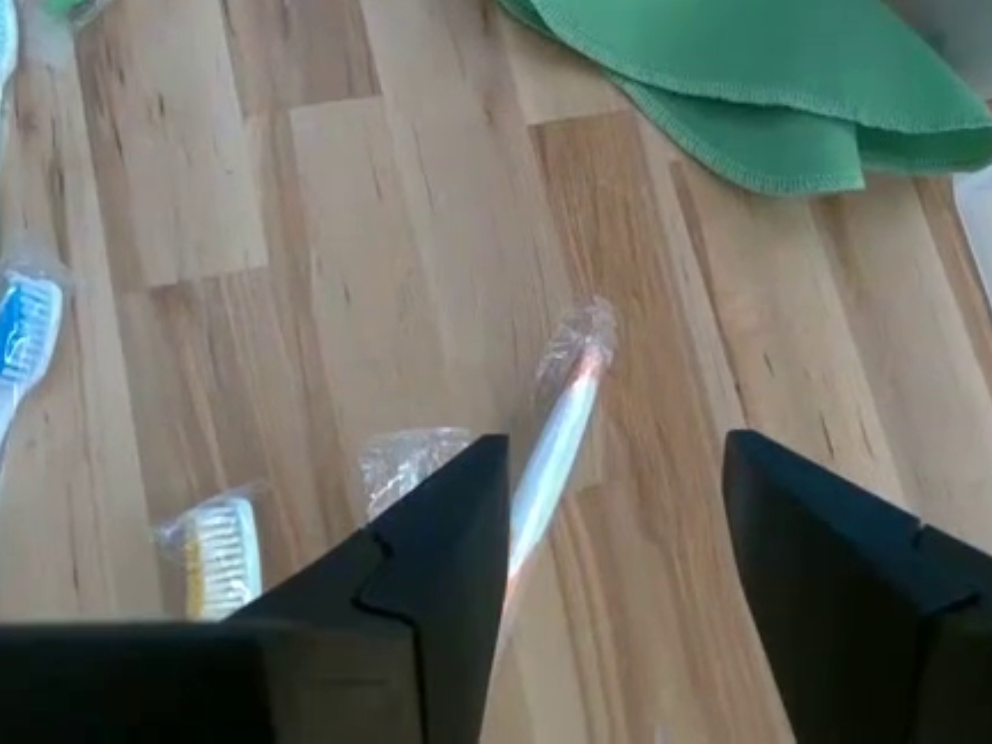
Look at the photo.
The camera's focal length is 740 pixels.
**I want a half-size crop that excludes the part of the green cloth at 724,17. Which half do I discard, left or right?
a) right
b) left**
a

**To look directly at the green cloth at 724,17, should a person facing the camera head-on turn right or left?
a) right
b) left**
b

